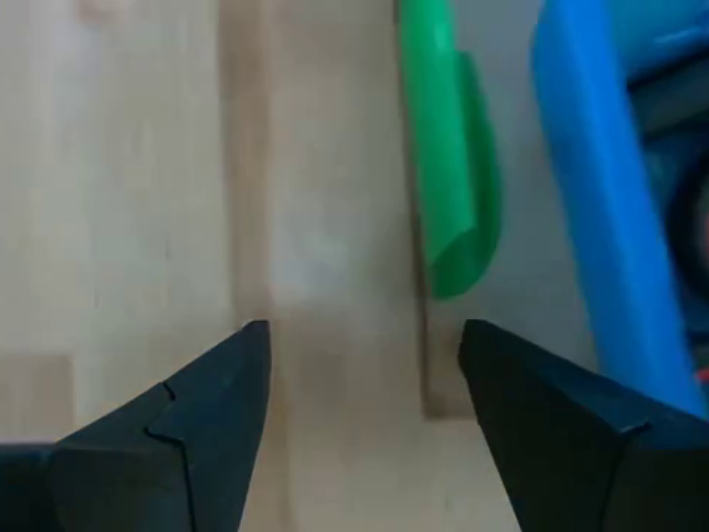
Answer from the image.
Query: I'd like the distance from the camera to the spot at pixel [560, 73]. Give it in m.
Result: The depth is 0.101 m.
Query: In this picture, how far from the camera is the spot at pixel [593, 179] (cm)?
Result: It's about 9.6 cm away.
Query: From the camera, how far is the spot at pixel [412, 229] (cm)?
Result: 11.4 cm from the camera.
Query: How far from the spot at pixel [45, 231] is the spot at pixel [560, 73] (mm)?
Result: Around 128 mm.
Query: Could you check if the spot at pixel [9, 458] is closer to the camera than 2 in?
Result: yes
